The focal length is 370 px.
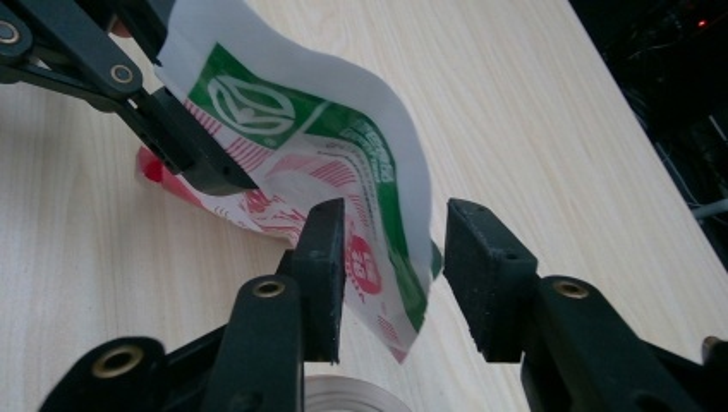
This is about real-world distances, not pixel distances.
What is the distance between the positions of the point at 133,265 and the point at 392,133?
0.571ft

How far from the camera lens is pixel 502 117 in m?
0.345

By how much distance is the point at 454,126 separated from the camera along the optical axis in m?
0.318

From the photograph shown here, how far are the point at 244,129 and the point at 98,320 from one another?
13.8 centimetres

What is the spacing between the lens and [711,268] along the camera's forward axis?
0.370 meters

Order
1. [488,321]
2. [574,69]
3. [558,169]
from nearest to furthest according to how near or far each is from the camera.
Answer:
[488,321] < [558,169] < [574,69]

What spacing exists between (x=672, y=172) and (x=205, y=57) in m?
2.001

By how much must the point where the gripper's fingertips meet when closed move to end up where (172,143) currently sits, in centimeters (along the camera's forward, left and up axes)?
(0.5, 6.9, 2.6)

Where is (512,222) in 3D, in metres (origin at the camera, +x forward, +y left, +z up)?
(0.300, -0.120, -0.013)

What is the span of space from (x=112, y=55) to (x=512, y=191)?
289 millimetres

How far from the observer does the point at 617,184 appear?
0.368 m

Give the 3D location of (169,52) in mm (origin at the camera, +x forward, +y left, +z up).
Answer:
(106, 55, 44)

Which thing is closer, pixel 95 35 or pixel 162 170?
pixel 95 35

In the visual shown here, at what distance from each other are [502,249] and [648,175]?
42.1cm

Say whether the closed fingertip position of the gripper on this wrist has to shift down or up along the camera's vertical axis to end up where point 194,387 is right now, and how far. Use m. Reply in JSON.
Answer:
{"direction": "down", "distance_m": 0.024}

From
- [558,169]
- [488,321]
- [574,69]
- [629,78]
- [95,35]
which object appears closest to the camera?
[488,321]

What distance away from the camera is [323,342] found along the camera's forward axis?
0.077 metres

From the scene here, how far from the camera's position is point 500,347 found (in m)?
0.076

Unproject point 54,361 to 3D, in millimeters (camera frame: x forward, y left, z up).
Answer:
(169, 141, -71)

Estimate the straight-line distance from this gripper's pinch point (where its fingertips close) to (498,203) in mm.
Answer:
215

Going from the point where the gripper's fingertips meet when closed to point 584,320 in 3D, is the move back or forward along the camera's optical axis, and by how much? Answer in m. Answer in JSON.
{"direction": "back", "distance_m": 0.052}

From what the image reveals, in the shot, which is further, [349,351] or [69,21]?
[349,351]

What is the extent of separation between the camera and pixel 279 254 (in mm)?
224

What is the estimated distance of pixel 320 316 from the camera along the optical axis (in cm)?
7.5

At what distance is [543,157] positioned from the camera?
13.56 inches

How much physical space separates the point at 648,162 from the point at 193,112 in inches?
18.23

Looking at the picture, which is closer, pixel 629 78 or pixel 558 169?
pixel 558 169
